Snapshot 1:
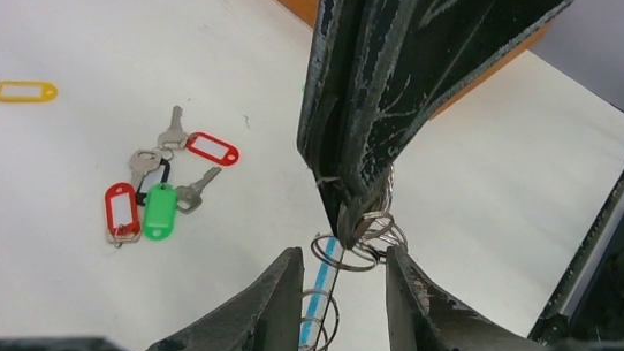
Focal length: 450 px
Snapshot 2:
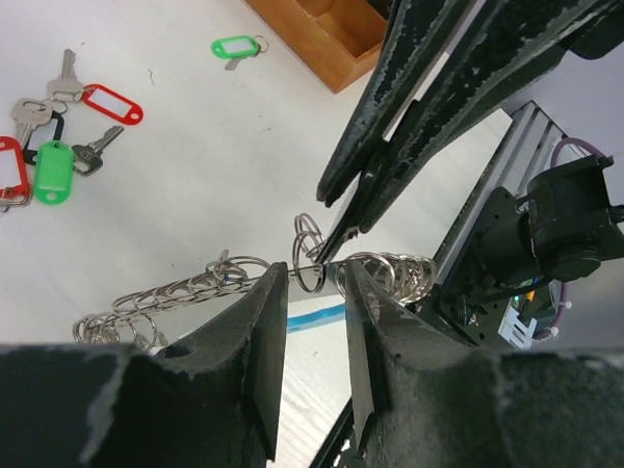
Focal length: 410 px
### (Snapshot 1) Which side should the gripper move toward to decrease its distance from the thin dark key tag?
left

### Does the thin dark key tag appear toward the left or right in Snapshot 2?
left

